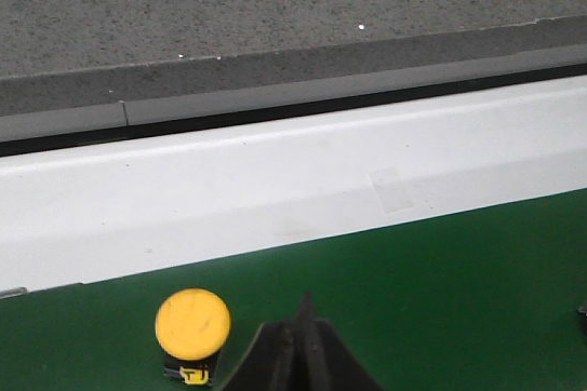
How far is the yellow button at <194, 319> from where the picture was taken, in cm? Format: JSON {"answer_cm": 29.0}
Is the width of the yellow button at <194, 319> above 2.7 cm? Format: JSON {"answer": true}
